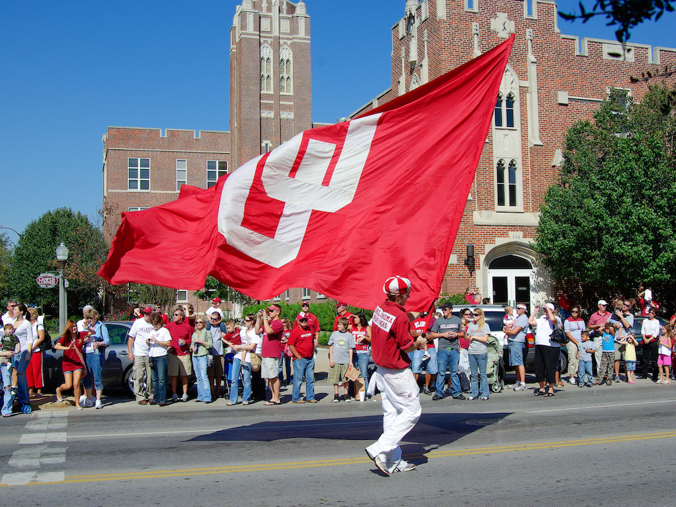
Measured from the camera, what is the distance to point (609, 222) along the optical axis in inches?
770

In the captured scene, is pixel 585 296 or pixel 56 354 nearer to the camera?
pixel 56 354

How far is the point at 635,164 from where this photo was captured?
19.5 metres

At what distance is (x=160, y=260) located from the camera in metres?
7.80

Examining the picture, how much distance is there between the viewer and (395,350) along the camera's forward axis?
22.3ft

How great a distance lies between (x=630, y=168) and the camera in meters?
19.6

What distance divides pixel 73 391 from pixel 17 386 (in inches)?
91.7

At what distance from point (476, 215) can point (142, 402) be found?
14368 mm

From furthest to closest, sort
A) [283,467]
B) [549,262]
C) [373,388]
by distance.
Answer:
[549,262], [373,388], [283,467]

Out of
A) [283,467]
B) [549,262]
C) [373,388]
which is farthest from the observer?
[549,262]

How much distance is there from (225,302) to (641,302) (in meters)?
29.7

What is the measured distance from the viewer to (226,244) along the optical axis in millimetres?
7715

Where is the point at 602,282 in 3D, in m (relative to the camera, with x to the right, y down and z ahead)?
(8.83, 0.97, 21.76)

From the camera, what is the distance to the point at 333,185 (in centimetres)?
813

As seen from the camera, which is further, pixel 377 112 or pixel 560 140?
pixel 560 140

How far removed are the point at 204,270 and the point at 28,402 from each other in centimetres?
688

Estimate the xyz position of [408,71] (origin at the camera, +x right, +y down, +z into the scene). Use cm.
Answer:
(272, -702, 2531)

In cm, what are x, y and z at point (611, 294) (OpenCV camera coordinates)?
(1016, 154, 2414)

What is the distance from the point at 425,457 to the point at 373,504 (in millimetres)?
1917

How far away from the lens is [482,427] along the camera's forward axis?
378 inches

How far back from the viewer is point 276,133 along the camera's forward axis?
48586mm

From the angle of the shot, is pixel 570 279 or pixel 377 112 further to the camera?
pixel 570 279

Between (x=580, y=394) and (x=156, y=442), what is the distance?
28.4ft
